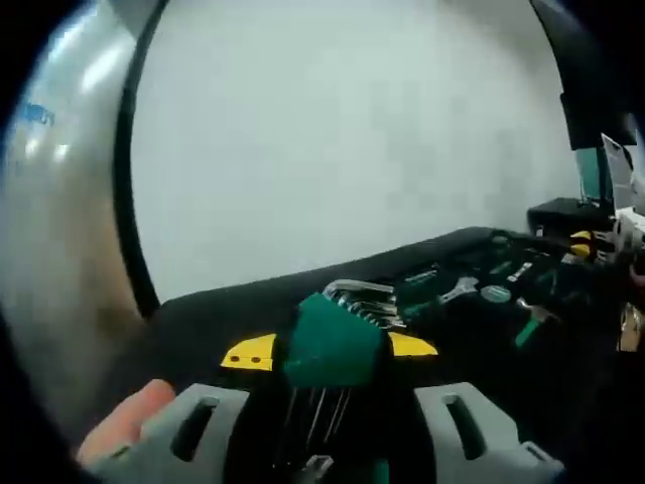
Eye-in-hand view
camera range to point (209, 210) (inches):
20
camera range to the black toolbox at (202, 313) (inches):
16
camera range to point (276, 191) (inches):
22
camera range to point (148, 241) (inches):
19
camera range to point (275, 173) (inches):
21
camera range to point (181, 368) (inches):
9
